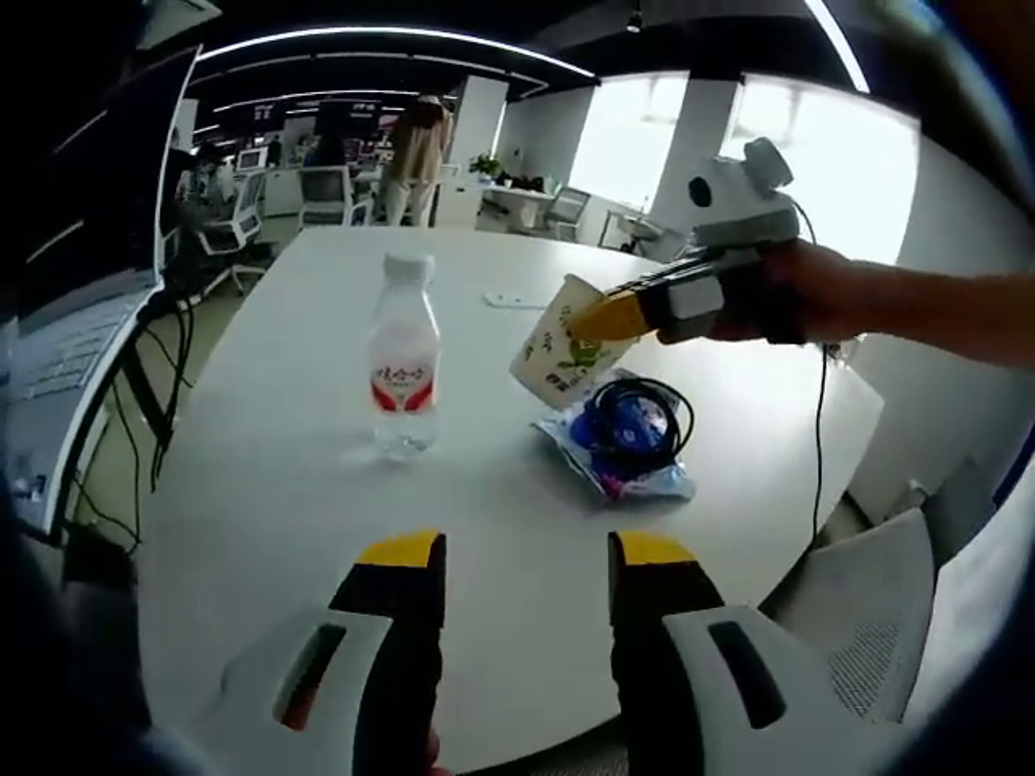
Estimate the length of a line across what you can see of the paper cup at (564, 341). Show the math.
Real span ≈ 5.4 cm
Endpoints: (539, 322), (604, 370)
Span in pixels = √((604 - 539)² + (370 - 322)²) = 81 px
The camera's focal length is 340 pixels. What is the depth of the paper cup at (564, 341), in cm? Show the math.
Distance from the camera = focal length · real span / span in pixels = 340 · 5.4 / 81 = 22.7 cm
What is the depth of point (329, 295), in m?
0.493
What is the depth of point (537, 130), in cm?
463.6
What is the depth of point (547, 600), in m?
0.209
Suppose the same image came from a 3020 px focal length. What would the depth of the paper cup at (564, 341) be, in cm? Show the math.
Distance from the camera = focal length · real span / span in pixels = 3020 · 5.4 / 81 = 201.3 cm
